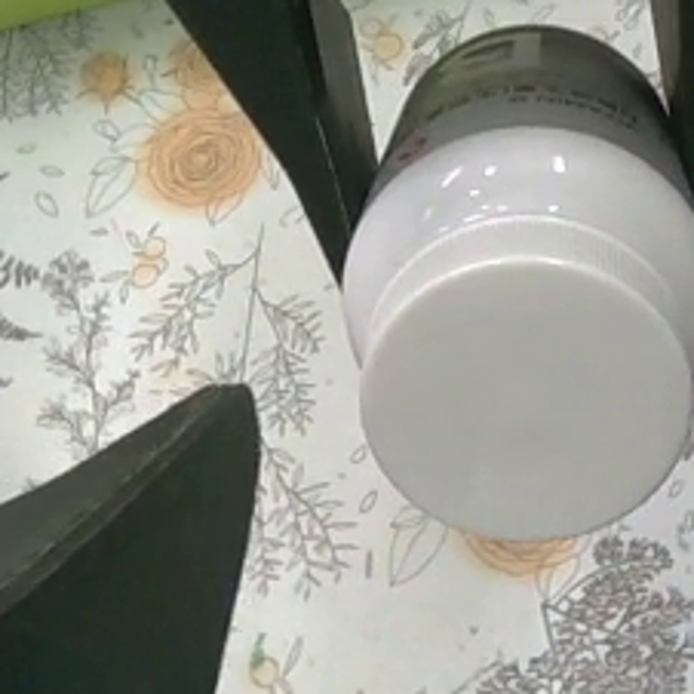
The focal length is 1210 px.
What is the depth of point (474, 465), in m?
0.14
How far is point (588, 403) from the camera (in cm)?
13.9
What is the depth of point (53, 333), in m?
0.40
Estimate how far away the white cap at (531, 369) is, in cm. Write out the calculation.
Real size: about 5.0 cm
Edges: (531, 130), (531, 538)
Apparent size = 538 - 130 = 408 px
Distance = focal length * real size / apparent size = 1210 * 5.0 / 408 = 14.8 cm
